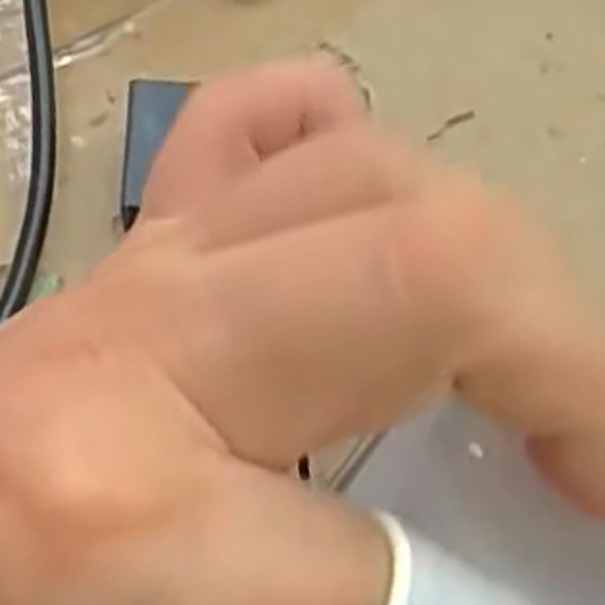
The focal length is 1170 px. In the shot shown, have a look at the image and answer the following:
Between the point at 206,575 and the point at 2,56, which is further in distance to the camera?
the point at 2,56

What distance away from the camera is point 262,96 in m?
0.17

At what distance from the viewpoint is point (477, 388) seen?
13.1cm

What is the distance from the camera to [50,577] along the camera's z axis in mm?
123

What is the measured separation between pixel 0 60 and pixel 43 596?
0.16m

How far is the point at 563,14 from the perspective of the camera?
266 millimetres

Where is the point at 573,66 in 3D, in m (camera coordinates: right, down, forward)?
(0.060, -0.053, 0.262)

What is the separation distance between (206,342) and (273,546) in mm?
24

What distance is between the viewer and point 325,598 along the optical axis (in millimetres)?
128

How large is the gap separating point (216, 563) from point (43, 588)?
0.061 feet

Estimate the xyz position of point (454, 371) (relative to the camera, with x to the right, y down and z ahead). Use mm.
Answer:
(17, 8, 128)

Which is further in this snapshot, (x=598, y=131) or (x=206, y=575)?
(x=598, y=131)

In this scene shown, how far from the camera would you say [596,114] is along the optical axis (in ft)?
0.83

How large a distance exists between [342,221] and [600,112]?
0.459 feet

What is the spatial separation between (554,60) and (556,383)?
0.487ft

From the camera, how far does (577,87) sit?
25.8 centimetres

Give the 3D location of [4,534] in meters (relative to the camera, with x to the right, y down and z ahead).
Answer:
(-0.032, 0.025, 0.126)

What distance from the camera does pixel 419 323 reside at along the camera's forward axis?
0.13 metres

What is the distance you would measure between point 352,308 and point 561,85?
5.84 inches

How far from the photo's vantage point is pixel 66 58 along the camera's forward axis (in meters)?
0.26
